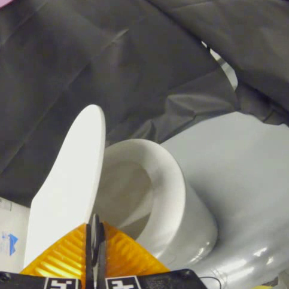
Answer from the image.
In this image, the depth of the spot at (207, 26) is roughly fifty-three centimetres.
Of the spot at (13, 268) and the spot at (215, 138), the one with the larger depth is the spot at (215, 138).
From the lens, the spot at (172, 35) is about seventy-five centimetres away.
